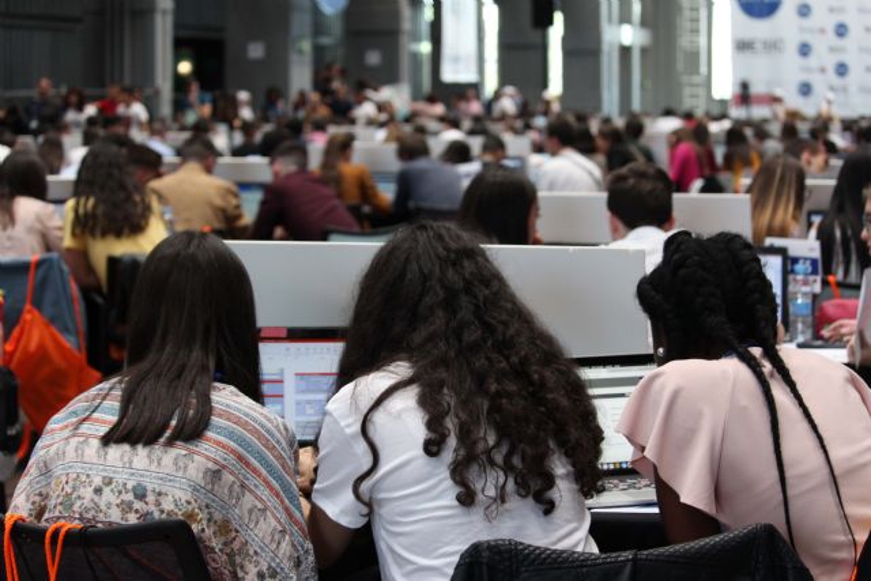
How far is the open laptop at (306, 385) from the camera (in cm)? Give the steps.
Edges: (301, 338), (301, 441)
Physical size ≈ 24.6 cm
Size in the image = 441 − 338 = 103 px
Focal length ≈ 1560 px
Depth = focal length × physical size / size in the image = 1560 × 24.6 / 103 = 372.6 cm
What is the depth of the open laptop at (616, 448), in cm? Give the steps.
Edges: (617, 365), (621, 509)
Physical size ≈ 33.4 cm
Size in the image = √((621 − 617)² + (509 − 365)²) = 144 px
Depth = focal length × physical size / size in the image = 1560 × 33.4 / 144 = 361.8 cm
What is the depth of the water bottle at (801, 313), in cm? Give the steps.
Edges: (800, 290), (800, 342)
Physical size ≈ 19.3 cm
Size in the image = 342 − 290 = 52 px
Depth = focal length × physical size / size in the image = 1560 × 19.3 / 52 = 579.0 cm
